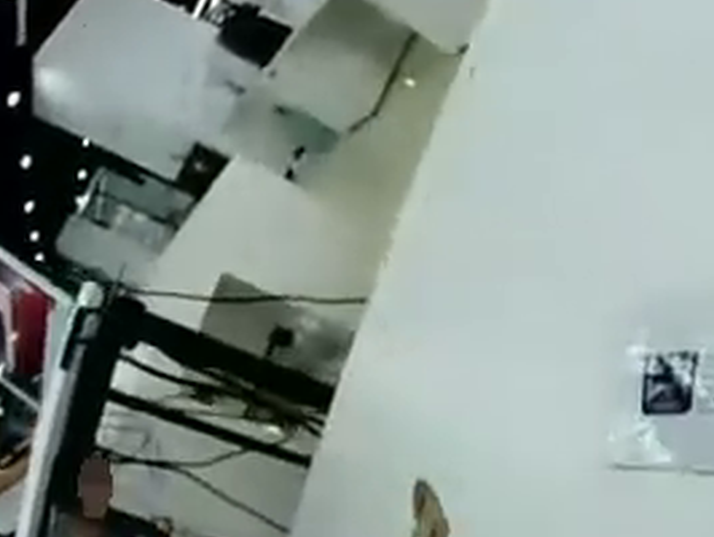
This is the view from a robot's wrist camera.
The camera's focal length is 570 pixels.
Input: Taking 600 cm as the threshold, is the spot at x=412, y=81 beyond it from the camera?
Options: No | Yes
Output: No
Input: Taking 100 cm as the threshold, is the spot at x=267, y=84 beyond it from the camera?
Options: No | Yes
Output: Yes
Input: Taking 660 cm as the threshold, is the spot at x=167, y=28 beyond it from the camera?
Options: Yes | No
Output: No
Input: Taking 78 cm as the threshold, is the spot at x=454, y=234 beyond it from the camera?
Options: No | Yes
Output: No
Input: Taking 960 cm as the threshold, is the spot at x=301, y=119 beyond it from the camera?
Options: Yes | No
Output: No
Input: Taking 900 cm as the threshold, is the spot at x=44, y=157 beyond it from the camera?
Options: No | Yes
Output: No
